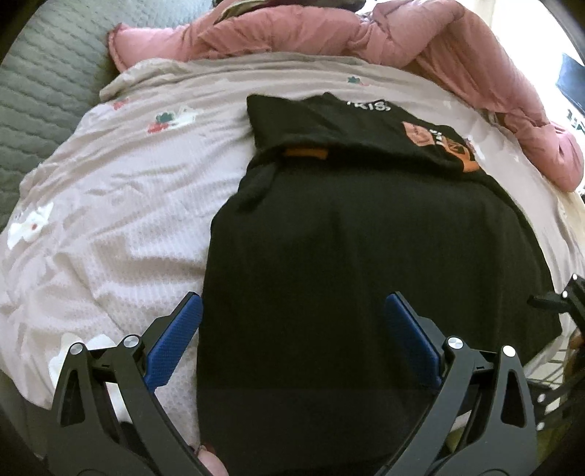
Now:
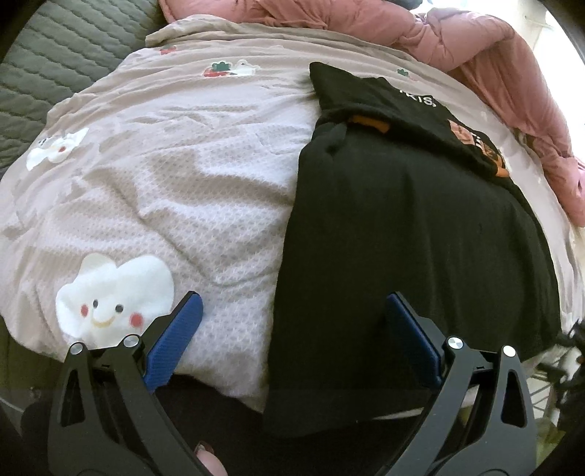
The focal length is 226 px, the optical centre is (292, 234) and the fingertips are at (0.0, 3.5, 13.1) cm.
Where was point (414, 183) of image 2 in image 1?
[343, 219]
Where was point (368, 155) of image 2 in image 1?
[294, 197]
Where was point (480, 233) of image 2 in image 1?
[438, 253]
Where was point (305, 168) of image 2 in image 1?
[214, 239]
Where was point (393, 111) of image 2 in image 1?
[331, 133]
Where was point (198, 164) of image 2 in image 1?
[128, 247]
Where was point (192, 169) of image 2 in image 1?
[124, 253]
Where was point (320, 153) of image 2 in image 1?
[228, 218]
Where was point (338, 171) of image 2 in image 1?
[248, 233]
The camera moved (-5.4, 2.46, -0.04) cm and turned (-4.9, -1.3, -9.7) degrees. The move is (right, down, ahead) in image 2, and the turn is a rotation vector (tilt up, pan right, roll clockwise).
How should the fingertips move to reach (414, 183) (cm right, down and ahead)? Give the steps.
Match in image 1: (343, 219)
Lens distortion: too large to triangulate
Depth by eye: about 15.8 cm
Right of the camera: about 9.7 cm
Down from the camera: about -4.0 cm
Offset = (right, down, depth) - fingertips = (9.7, -4.0, 15.8) - (0.0, 3.5, 13.1) = (9.7, -7.5, 2.7) cm
Between the fingers? no
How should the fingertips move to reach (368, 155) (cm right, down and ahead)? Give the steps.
Match in image 1: (294, 197)
Lens distortion: too large to triangulate
Depth by eye: about 17.2 cm
Right of the camera: about 6.3 cm
Down from the camera: about -6.5 cm
Offset = (right, down, depth) - fingertips = (6.3, -6.5, 17.2) - (0.0, 3.5, 13.1) = (6.3, -10.0, 4.1) cm
Between the fingers? no
